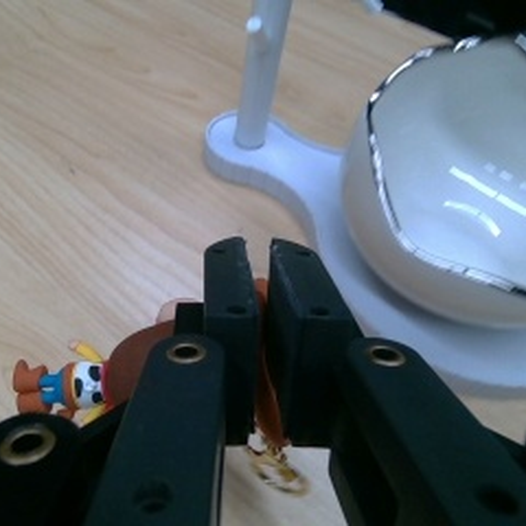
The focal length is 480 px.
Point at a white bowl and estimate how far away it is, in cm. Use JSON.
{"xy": [513, 158], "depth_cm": 25.7}
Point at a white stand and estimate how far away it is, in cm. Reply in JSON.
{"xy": [492, 360], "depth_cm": 22.5}
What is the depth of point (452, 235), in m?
0.26
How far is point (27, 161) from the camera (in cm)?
30.4
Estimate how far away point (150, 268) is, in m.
0.26
